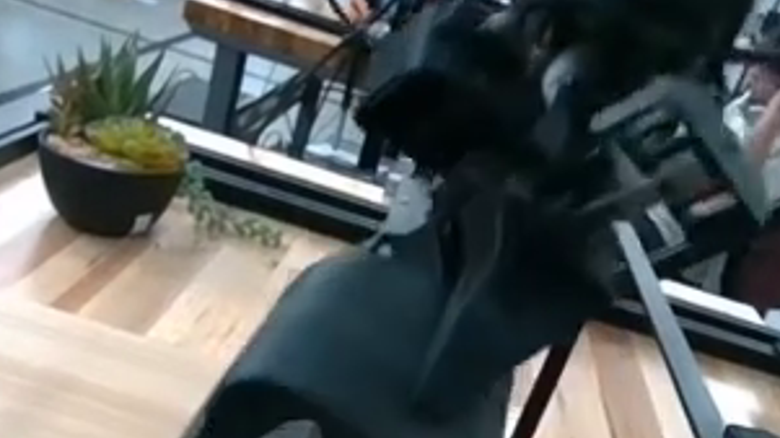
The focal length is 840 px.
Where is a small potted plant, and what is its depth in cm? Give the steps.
Location: (117, 169)
Opposite edges: (65, 220), (184, 142)
Size in the image = √((184 − 65)² + (220 − 142)²) = 142 px
True size ≈ 10.3 cm
Distance from the camera = focal length × true size / size in the image = 840 × 10.3 / 142 = 60.9 cm
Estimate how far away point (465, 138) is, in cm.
32.8
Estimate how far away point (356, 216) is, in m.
0.785
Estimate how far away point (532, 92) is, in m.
0.322
